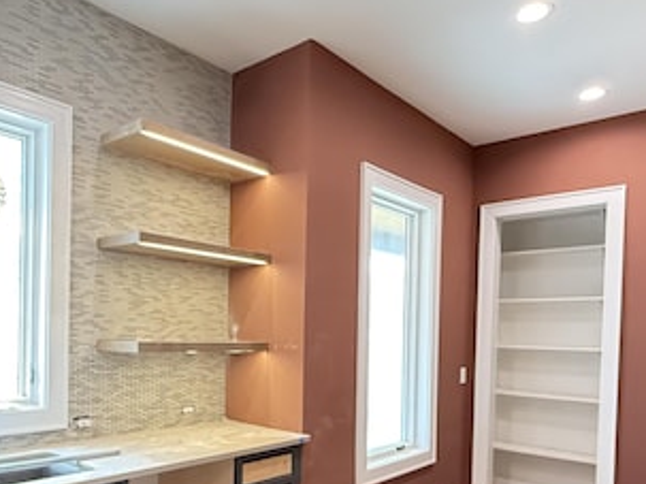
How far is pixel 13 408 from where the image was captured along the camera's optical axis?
1981 millimetres

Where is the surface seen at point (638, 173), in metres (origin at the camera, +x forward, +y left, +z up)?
(3.98, -1.94, 0.36)

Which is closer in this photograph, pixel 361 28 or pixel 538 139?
pixel 361 28

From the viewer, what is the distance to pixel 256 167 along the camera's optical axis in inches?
115

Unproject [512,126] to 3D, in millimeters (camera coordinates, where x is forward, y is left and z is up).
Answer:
(4271, -1254, 730)

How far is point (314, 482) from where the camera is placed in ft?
8.78

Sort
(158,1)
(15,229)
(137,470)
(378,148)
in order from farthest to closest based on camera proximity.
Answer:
(378,148) > (158,1) > (15,229) > (137,470)

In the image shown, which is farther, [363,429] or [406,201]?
[406,201]

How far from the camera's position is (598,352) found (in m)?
4.29

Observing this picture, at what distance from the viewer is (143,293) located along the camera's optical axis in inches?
102

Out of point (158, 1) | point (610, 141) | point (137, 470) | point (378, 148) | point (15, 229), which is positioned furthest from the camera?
point (610, 141)

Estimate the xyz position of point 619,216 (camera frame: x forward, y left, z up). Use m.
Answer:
(3.97, -1.86, 0.09)

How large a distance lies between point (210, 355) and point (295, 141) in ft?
4.04

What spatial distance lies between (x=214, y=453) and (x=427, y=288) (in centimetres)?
224

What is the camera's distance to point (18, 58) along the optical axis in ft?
7.40

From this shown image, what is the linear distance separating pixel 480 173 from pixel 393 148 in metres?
1.23

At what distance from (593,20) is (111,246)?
246cm

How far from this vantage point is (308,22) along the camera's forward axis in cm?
286

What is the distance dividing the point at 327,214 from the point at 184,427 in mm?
1376

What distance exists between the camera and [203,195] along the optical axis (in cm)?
300

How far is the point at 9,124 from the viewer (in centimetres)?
226

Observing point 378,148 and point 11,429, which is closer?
point 11,429

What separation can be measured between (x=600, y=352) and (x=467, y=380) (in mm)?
907
